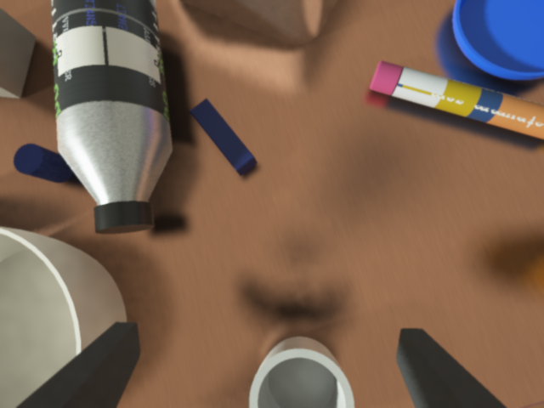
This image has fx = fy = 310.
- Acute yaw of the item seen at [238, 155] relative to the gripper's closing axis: 51°
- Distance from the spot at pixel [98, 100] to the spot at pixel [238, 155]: 0.078 meters
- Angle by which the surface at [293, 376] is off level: 0°
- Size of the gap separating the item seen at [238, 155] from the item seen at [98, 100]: 0.013 meters
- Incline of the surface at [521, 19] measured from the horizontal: 0°
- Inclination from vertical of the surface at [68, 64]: 76°
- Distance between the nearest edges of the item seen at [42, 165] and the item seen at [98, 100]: 0.021 meters
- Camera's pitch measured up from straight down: 10°
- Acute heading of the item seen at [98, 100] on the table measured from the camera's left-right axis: 81°
